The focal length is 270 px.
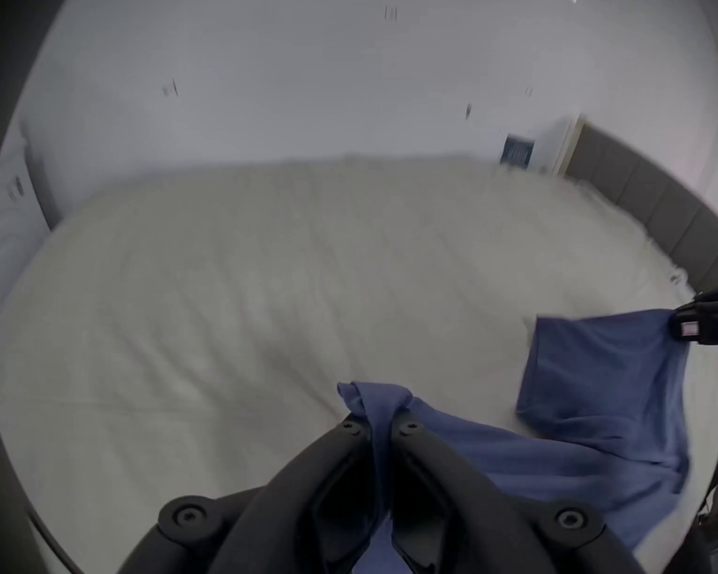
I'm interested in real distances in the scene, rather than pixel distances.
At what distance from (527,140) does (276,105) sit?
1.007 metres

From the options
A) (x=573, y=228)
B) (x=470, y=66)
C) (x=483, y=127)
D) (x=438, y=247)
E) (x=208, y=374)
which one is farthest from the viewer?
(x=483, y=127)

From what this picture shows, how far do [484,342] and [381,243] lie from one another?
0.215m

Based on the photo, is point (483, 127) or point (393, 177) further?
point (483, 127)

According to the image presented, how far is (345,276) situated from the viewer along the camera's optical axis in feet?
1.150

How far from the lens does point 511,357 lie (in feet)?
0.909

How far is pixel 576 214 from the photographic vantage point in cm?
62.4

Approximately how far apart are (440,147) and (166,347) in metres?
0.986

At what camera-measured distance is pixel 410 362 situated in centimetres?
26.9

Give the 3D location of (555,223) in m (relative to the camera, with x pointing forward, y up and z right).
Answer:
(0.548, 0.169, 0.503)

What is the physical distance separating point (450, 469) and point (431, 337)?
241mm

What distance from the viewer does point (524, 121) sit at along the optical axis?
824 mm

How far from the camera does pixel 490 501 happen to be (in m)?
0.044

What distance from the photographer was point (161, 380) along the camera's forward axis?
0.222 m

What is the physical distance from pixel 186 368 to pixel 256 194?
397mm

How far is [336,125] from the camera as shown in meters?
0.739

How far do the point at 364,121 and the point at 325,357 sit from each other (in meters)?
0.773

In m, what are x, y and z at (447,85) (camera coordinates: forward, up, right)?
(0.699, 0.688, 0.281)

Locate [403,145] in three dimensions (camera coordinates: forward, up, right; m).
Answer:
(0.830, 0.494, 0.145)

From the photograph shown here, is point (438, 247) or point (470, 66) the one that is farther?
point (470, 66)

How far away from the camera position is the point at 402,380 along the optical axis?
0.829 feet

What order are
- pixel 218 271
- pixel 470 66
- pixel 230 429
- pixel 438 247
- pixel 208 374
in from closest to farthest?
1. pixel 230 429
2. pixel 208 374
3. pixel 218 271
4. pixel 438 247
5. pixel 470 66
